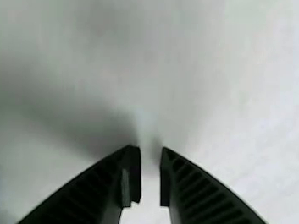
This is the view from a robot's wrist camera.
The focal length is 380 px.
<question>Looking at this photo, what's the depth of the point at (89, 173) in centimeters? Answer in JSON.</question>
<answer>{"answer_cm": 11.4}</answer>
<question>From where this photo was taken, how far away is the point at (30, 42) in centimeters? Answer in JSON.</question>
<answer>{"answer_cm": 11.8}</answer>
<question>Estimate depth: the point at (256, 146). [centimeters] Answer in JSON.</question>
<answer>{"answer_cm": 13.3}</answer>
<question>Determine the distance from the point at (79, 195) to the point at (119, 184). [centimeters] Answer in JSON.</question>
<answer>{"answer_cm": 1.3}</answer>
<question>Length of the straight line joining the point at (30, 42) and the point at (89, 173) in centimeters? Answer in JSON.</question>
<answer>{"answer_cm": 4.4}</answer>
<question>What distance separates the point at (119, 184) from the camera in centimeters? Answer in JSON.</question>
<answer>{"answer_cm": 11.4}</answer>
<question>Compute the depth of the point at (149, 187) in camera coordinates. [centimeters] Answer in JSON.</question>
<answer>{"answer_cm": 13.4}</answer>
